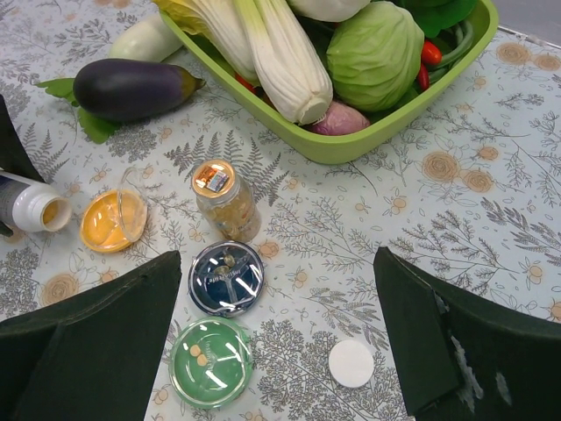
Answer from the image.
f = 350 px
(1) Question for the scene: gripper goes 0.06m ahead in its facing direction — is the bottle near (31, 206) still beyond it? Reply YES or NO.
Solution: YES
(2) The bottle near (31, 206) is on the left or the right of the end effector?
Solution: It's left for the bottle near (31, 206).
